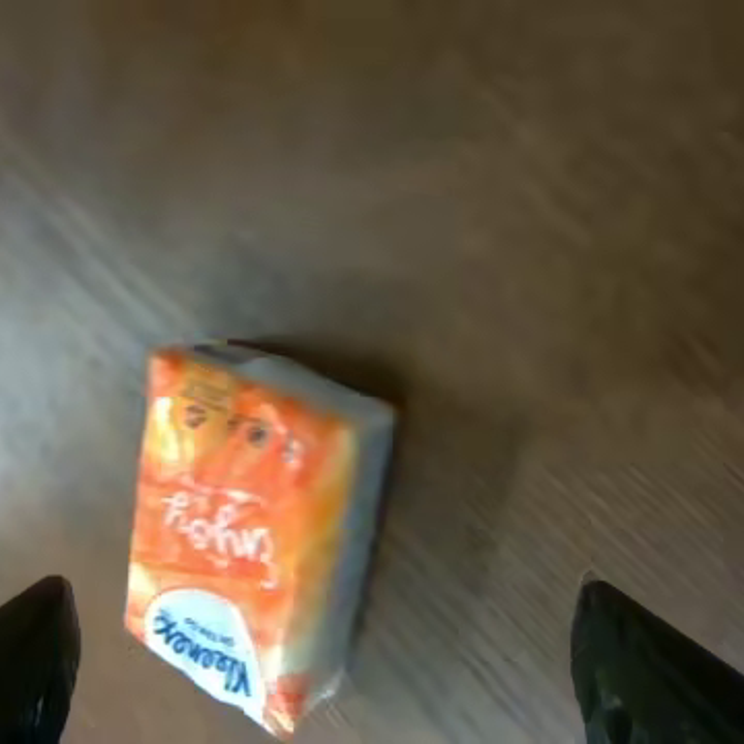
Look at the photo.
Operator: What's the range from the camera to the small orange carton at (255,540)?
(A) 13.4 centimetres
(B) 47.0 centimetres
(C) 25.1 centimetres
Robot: (A)
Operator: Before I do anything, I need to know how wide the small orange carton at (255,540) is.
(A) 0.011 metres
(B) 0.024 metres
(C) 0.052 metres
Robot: (C)
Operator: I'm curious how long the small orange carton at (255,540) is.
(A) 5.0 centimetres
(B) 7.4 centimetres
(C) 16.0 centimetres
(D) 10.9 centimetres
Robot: (B)
